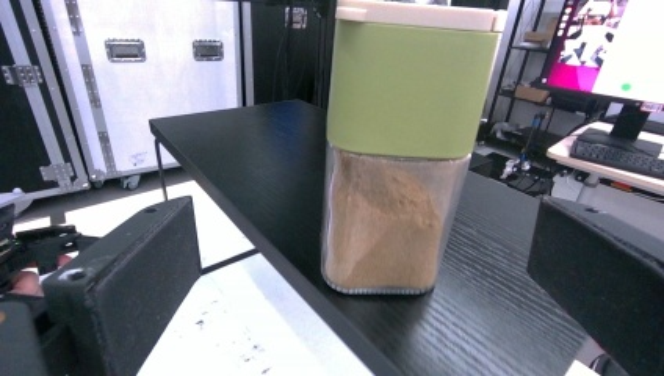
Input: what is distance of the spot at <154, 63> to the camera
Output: 1.71 m.
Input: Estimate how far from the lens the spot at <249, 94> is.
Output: 2.05 m.
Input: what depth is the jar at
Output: 0.13 m.
